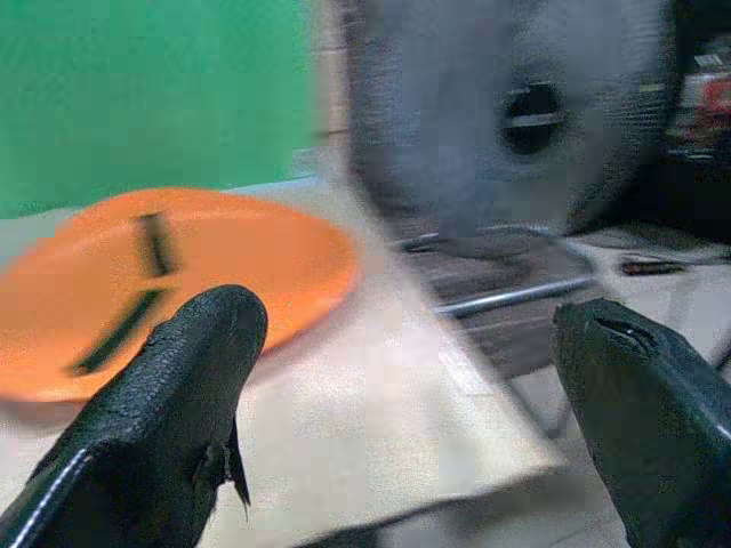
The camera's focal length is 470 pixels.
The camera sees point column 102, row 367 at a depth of 0.25 metres.
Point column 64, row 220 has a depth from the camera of 0.40 metres.
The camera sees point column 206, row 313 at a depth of 0.08 metres.
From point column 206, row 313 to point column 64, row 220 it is 0.41 metres.
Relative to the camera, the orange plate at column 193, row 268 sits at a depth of 0.33 metres.
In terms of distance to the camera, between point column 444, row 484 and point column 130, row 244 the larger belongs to point column 130, row 244.
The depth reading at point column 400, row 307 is 0.30 metres.
